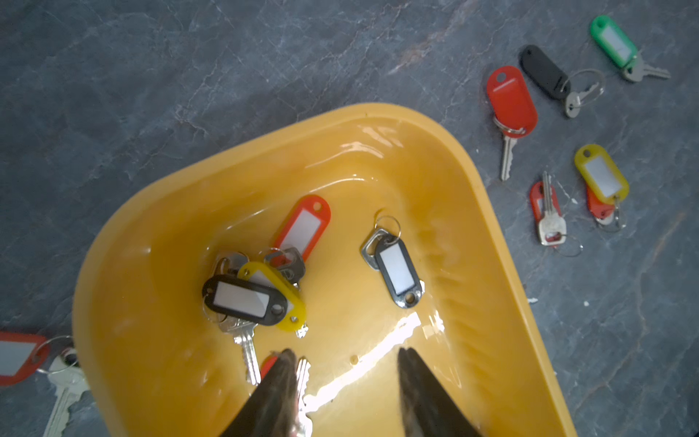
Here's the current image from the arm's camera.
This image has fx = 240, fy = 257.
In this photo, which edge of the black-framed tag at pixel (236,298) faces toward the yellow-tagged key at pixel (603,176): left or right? right
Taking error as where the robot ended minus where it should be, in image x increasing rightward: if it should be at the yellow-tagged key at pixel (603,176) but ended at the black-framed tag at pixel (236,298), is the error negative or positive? negative
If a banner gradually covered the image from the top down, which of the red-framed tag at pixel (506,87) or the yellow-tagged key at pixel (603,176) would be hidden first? the red-framed tag
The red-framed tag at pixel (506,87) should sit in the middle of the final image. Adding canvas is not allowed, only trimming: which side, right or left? left
